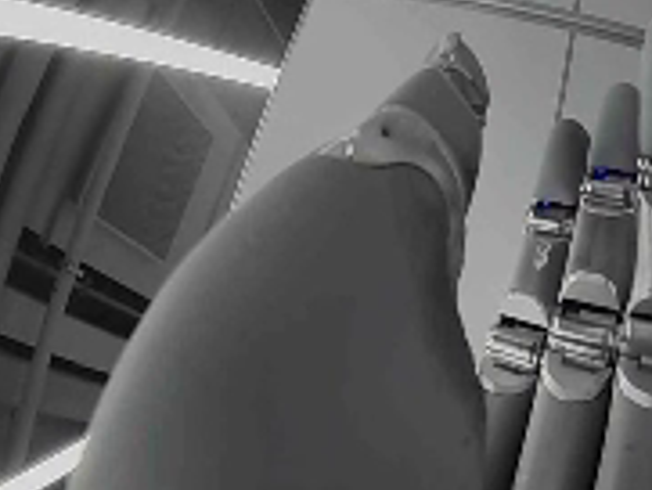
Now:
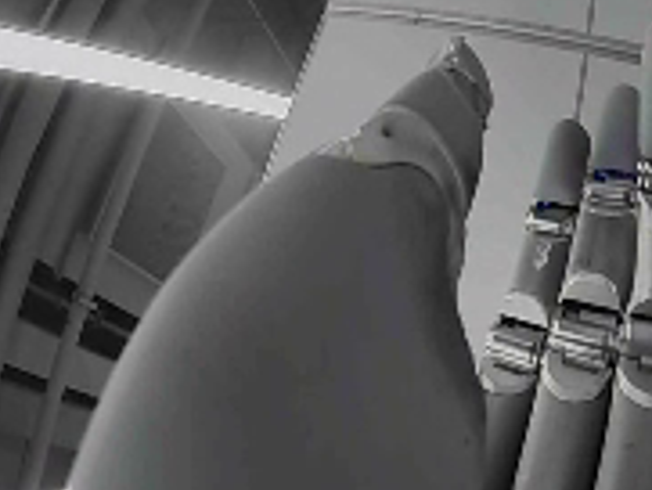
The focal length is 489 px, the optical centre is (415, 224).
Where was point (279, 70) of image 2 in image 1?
[268, 40]
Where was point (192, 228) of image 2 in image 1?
[180, 197]
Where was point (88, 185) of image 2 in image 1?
[76, 153]
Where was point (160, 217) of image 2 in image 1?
[147, 186]
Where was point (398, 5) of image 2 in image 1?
out of view
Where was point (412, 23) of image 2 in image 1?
out of view
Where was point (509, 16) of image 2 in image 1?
out of view
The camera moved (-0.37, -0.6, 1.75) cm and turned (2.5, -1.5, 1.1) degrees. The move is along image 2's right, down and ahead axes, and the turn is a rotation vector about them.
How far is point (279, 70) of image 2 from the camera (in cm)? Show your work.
In image 1: (268, 40)
Lens distortion: too large to triangulate
Estimated depth ~ 339.3 cm
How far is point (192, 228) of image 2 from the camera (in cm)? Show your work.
In image 1: (180, 197)
Lens distortion: too large to triangulate
Estimated depth ~ 286.9 cm
